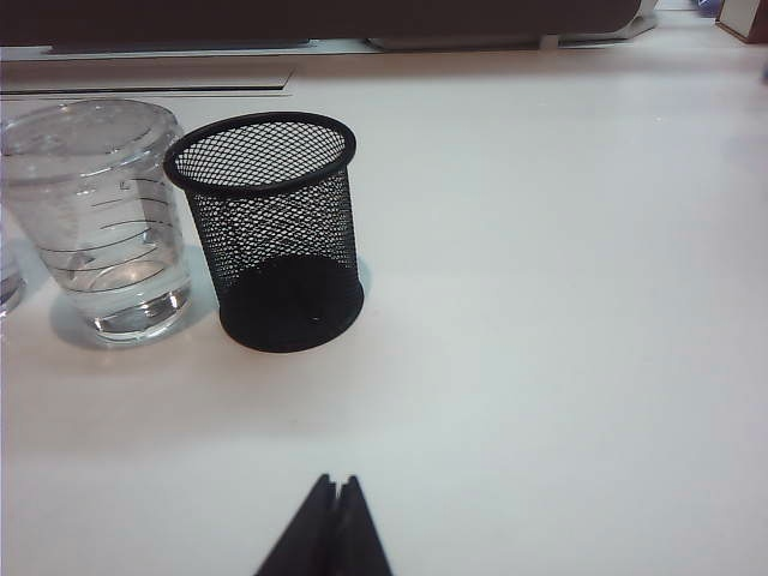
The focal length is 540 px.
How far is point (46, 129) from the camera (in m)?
0.255
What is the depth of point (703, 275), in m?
0.329
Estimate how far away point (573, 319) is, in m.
0.302
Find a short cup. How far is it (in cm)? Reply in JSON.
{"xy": [101, 216], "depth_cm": 24.5}
